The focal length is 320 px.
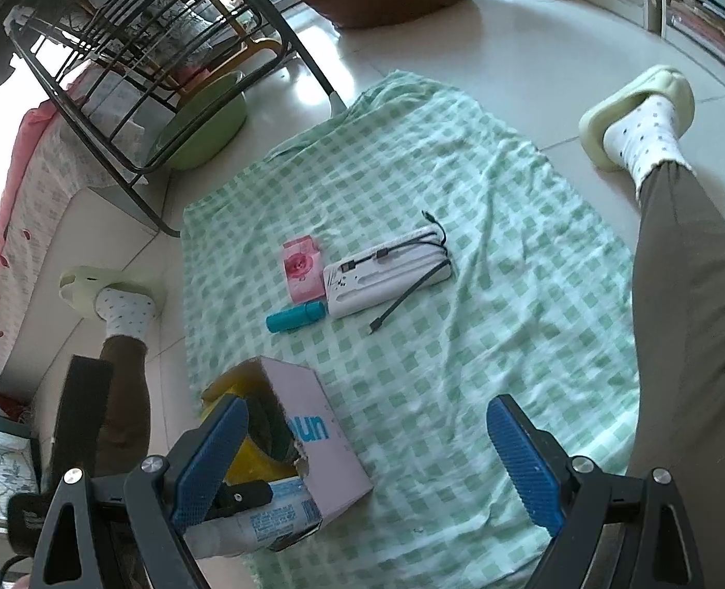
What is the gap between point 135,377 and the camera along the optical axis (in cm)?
35.1

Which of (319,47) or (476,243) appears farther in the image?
(319,47)

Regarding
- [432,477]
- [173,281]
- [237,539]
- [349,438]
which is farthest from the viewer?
[173,281]

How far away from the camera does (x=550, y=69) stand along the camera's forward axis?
395 mm

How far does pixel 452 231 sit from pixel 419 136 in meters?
0.179

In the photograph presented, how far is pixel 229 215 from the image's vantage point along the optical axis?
51.8 centimetres

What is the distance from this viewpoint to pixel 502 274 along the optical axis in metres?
0.304

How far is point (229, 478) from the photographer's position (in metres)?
0.226

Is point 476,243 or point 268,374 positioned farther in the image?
point 476,243

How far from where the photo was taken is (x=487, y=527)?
0.701ft

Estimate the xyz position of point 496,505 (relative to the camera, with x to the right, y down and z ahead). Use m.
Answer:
(0.121, 0.188, 0.221)

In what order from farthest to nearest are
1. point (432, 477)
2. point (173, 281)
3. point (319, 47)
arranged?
point (319, 47) > point (173, 281) > point (432, 477)

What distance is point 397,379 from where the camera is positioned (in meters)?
0.309

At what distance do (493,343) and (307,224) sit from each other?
0.962 feet

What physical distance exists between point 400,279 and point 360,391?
124mm

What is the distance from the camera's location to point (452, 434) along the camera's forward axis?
0.268 meters

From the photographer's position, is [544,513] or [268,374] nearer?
[544,513]

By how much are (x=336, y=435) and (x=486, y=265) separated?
22.9 centimetres

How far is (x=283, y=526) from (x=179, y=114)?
1034 millimetres

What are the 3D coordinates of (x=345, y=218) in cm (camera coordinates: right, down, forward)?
(-2.2, -10.2, 41.6)

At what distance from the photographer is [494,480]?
0.770 ft

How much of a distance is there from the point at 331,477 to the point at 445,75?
630 mm

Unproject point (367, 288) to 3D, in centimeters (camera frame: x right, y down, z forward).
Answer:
(0.5, -0.6, 34.6)
